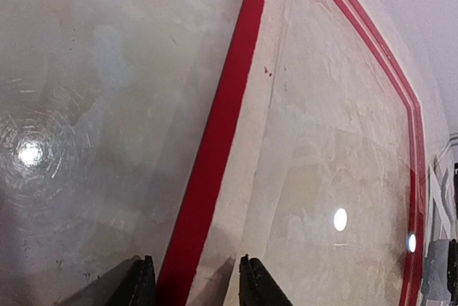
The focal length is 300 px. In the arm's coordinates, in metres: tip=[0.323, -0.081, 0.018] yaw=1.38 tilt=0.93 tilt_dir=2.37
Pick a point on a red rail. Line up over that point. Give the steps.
Red rail: at (234, 105)
Spot straight below the gripper: (196, 272)
Error right in the image ~ 0.023 m
Error up in the image ~ 0.065 m
Image right, in the arm's axes = (cos(yaw), sin(yaw)) = (cos(1.38), sin(1.38)) = (0.190, 0.982)
Image up, in the arm's axes = (-sin(yaw), cos(yaw)) = (-0.982, 0.190)
Move = error right * image right + error up * image up = 0.023 * (0.190, 0.982) + 0.065 * (-0.982, 0.190) = (-0.059, 0.035) m
Target = tip + move = (0.323, -0.081) + (-0.059, 0.035) = (0.264, -0.046) m
Distance to move = sqrt((-0.059)**2 + 0.035**2) = 0.069 m
Lined up before moving (within 0.02 m)? 0.069 >= 0.02, so no
